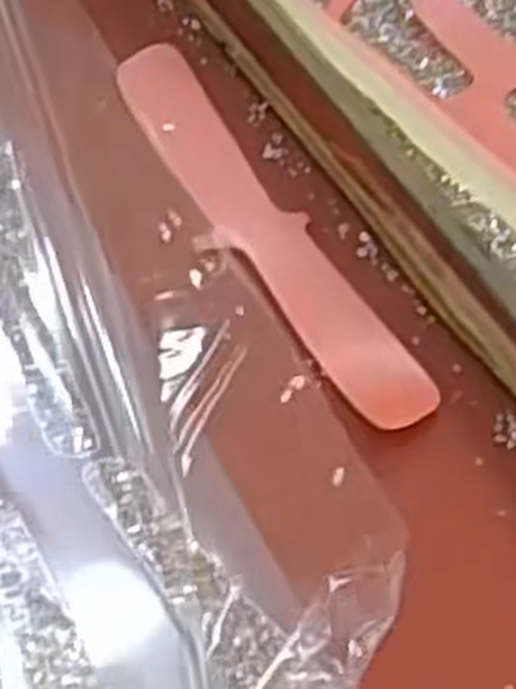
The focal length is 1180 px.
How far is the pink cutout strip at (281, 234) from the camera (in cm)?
53.1
